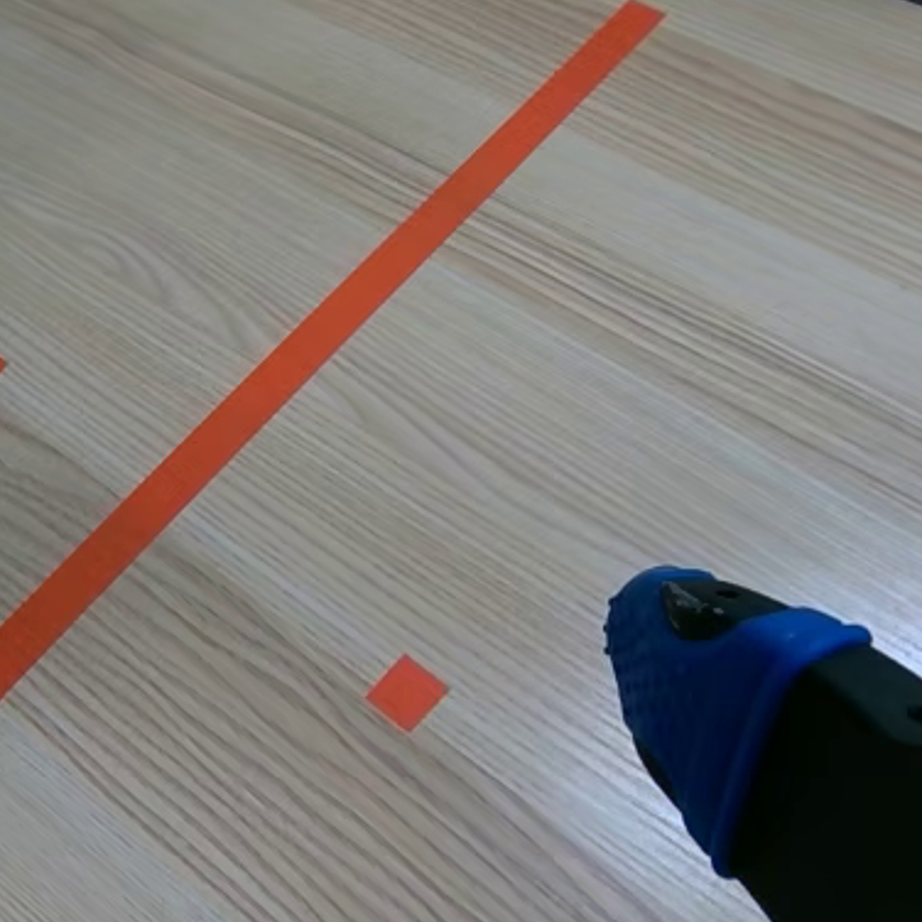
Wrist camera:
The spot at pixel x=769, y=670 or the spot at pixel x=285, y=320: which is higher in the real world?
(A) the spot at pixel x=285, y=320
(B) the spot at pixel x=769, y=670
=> B
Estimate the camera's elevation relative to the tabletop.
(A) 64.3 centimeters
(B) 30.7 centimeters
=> B
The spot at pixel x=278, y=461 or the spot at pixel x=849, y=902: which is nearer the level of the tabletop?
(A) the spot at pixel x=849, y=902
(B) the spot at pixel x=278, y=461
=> B
